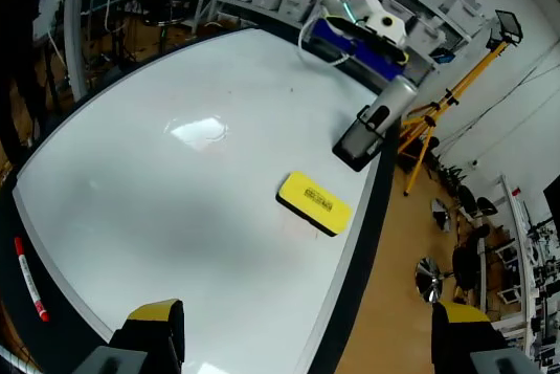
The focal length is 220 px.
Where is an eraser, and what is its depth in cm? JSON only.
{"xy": [315, 203], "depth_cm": 31.7}
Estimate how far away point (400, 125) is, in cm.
65.3
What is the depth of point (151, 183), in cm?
24.6
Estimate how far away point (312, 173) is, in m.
0.38
